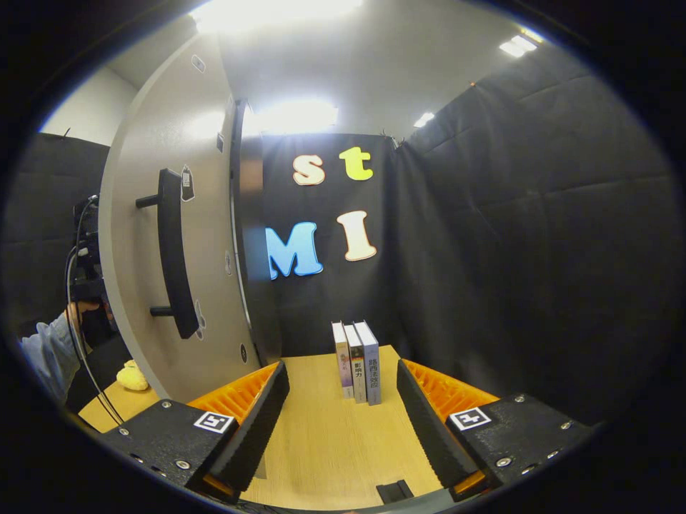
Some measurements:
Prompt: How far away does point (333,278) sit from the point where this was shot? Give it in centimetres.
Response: Roughly 114.4 cm

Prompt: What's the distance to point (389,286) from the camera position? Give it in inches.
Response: Roughly 45.6 in

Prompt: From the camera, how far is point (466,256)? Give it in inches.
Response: Roughly 32.5 in

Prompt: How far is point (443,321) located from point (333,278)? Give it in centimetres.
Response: Roughly 57.8 cm

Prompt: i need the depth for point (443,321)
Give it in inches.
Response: Roughly 35.2 in

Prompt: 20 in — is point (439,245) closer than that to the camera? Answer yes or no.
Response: No

